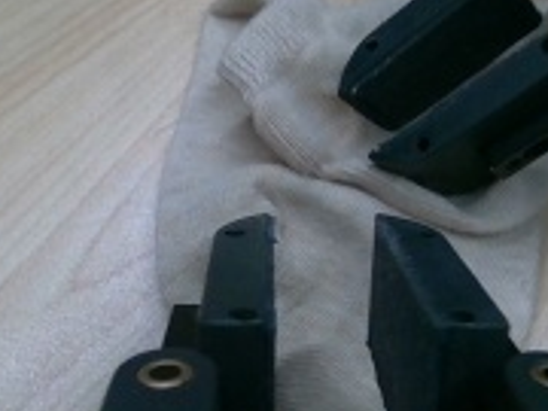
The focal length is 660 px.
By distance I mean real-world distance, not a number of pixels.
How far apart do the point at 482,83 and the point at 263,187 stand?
0.147 ft

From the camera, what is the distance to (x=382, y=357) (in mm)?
92

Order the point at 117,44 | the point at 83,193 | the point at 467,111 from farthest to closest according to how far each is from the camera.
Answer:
the point at 117,44, the point at 83,193, the point at 467,111

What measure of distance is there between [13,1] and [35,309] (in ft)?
0.29

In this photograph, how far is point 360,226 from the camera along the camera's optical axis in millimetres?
122

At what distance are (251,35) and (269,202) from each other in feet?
0.13

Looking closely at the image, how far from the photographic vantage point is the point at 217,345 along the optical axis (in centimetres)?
7.4

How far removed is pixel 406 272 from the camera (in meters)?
0.08

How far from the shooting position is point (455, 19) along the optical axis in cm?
13.5

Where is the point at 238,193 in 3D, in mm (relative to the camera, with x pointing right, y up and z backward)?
(-7, 2, -125)

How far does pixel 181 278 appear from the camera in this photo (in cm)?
12.4

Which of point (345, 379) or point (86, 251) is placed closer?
point (345, 379)

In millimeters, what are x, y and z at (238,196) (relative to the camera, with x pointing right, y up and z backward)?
(-7, 2, -124)

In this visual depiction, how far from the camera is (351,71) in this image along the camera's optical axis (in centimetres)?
14.2

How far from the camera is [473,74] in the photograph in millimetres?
146

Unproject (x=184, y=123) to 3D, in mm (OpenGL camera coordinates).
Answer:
(-21, 19, -156)

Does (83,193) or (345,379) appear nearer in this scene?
(345,379)

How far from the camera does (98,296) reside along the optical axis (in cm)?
13.3

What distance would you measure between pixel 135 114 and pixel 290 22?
43mm

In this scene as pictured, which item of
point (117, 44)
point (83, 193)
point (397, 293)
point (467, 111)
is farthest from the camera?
point (117, 44)

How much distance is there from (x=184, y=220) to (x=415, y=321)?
6.4cm

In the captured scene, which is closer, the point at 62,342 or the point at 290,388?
the point at 290,388

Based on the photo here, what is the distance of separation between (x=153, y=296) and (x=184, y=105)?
50 millimetres
